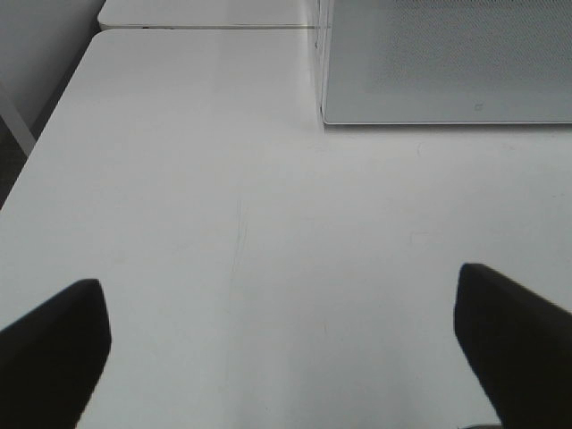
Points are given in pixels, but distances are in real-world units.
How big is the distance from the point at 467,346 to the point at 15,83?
0.64 meters

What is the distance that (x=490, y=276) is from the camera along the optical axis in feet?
0.35

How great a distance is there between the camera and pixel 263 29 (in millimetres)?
694

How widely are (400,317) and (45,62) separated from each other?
0.59 meters

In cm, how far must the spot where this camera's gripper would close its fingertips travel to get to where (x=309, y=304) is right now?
28.1

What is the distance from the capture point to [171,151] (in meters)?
0.52

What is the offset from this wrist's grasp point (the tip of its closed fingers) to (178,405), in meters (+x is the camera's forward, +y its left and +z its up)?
(0.221, 0.081, -0.130)

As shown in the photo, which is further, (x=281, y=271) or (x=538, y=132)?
(x=538, y=132)

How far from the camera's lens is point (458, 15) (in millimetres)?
427

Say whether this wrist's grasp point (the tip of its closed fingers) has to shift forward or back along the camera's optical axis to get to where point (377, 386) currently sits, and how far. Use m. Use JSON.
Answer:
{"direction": "forward", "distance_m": 0.226}

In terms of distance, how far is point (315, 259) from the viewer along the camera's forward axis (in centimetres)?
42.3

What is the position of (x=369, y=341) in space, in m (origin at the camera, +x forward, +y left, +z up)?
(0.370, -0.071, -0.123)

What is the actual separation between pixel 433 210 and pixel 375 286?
0.11 meters

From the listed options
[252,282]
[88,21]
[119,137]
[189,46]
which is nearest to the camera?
[252,282]

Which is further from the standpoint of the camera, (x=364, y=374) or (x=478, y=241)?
(x=478, y=241)

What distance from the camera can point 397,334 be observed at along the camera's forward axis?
0.37 metres

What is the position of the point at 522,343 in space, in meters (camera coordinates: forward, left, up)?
(0.093, -0.050, -0.031)

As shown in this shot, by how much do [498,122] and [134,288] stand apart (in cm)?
44.2

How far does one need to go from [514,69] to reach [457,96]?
6.1 cm

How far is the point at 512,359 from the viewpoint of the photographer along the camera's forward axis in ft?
0.32

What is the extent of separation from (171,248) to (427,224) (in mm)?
257

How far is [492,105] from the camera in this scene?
506 mm

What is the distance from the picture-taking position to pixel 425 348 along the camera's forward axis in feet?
1.20

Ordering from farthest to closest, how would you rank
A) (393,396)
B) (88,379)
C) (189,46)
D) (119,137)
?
(189,46) → (119,137) → (393,396) → (88,379)

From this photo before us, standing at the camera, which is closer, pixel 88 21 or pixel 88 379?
pixel 88 379

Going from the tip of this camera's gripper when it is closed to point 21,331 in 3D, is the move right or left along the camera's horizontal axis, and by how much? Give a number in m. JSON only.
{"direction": "left", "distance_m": 0.054}

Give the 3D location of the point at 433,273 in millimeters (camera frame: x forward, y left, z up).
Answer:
(410, -137, -73)
